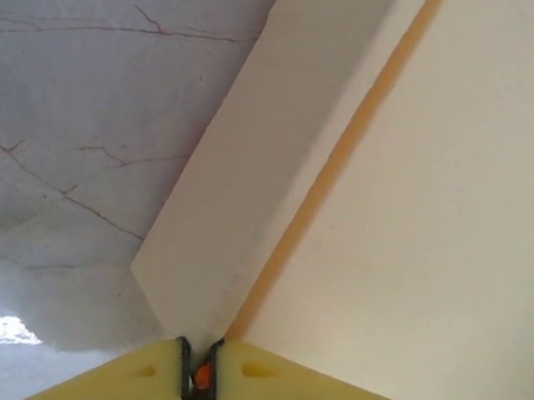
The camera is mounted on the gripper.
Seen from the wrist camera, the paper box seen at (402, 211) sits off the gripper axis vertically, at 2 centimeters up.
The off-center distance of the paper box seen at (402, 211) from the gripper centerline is 4 centimeters right.
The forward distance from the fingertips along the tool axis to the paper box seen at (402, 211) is 2 centimeters.
